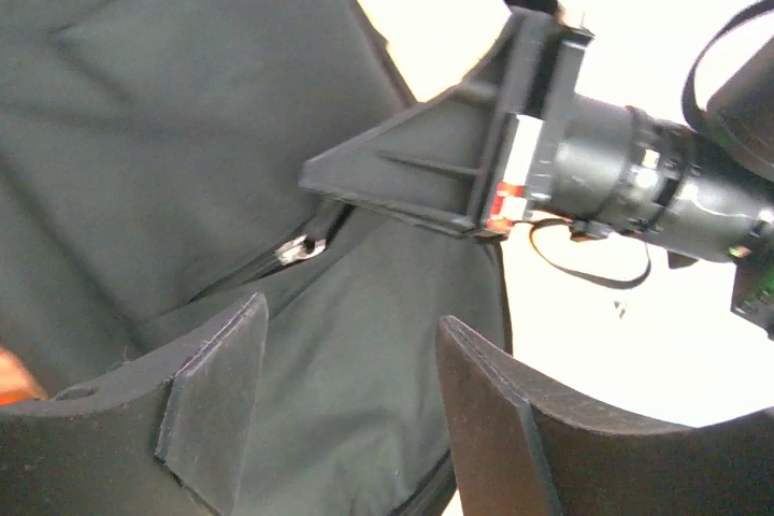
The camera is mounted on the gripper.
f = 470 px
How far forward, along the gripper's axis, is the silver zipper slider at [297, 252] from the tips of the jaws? 7.1 centimetres
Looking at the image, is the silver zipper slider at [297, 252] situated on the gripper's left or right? Left
